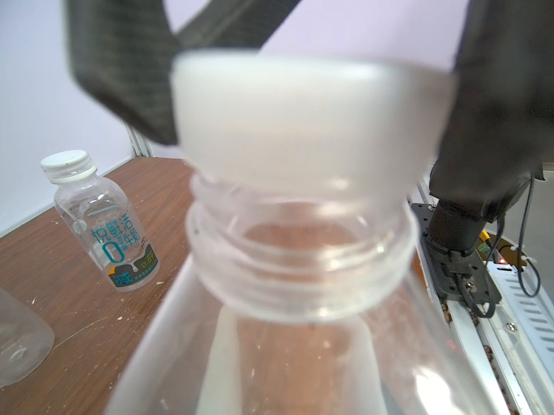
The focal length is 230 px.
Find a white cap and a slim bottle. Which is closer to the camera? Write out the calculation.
White cap: at (68, 166), depth: about 22.0 cm
Slim bottle: at (91, 203), depth: about 24.4 cm
Comparison: 22.0 < 24.4
Answer: white cap
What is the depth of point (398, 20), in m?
0.422
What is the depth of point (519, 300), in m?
0.283
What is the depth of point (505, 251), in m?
0.332
